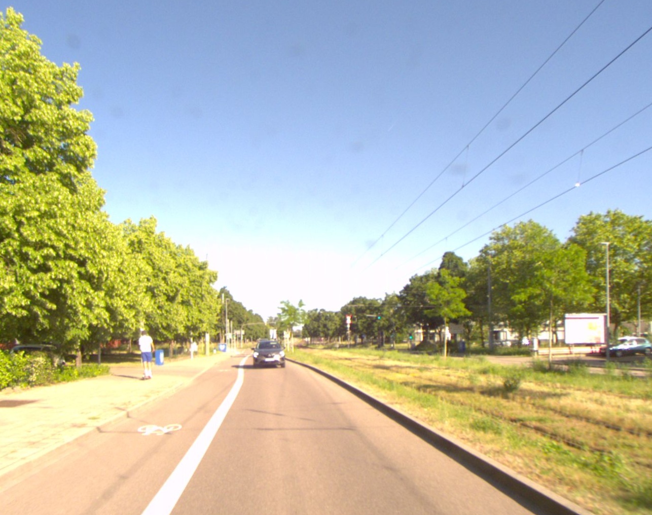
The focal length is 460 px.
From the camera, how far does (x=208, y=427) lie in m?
8.34

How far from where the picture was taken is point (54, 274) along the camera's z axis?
11.4 meters

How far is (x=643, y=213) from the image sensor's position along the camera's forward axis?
4984 centimetres

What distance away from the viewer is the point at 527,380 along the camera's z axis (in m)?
15.9

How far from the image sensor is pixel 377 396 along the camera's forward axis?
10885mm

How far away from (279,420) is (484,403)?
5247 mm

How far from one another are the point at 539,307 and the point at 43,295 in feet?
154

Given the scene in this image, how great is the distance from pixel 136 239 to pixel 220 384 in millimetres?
14274

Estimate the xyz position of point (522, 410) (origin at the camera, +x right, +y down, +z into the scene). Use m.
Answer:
(4.14, 3.32, 10.03)

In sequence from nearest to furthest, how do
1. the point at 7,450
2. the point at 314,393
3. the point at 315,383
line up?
1. the point at 7,450
2. the point at 314,393
3. the point at 315,383

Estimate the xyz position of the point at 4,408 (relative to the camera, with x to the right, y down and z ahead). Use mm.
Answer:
(-7618, 3475, 9594)

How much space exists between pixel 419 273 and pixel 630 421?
71.8 meters

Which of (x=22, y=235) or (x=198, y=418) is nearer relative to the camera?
(x=198, y=418)

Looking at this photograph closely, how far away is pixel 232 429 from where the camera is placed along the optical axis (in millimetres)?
8140

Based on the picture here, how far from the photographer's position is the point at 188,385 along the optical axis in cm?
1636

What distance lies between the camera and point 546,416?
9.31m

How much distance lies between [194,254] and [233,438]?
3908 centimetres

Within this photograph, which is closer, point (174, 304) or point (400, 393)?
point (400, 393)

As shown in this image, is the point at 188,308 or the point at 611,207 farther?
the point at 611,207

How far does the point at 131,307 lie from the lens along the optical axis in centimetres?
1887

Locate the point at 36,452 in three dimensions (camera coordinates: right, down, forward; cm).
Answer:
(-423, 279, 586)

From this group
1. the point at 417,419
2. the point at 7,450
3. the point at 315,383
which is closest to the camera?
the point at 7,450

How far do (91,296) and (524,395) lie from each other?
40.1 ft
